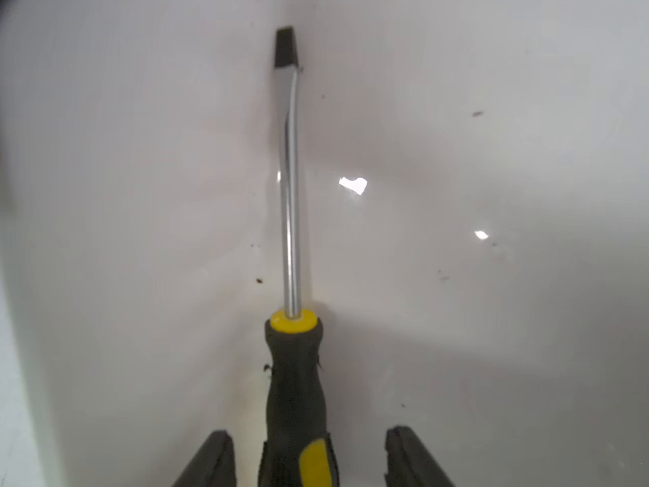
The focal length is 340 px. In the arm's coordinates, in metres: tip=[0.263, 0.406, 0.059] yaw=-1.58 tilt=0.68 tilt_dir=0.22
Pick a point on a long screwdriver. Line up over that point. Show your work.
Long screwdriver: at (298, 468)
Where the gripper would land: (314, 441)
Error right in the picture ≈ -0.005 m
Error up in the picture ≈ -0.008 m
Picture right, in the arm's axes = (cos(yaw), sin(yaw)) = (cos(-1.58), sin(-1.58)) = (-0.009, -1.000)
Picture up, in the arm's axes = (-sin(yaw), cos(yaw)) = (1.000, -0.009)
Move = error right × picture right + error up × picture up = -0.005 × (-0.009, -1.000) + (-0.008) × (1.000, -0.009) = (-0.008, 0.005) m
New position = tip + move = (0.263, 0.406) + (-0.008, 0.005) = (0.255, 0.411) m
Length of the move = √((-0.008)² + 0.005²) = 0.009 m
Lined up to begin with (within 0.02 m)? 0.009 < 0.02, so yes
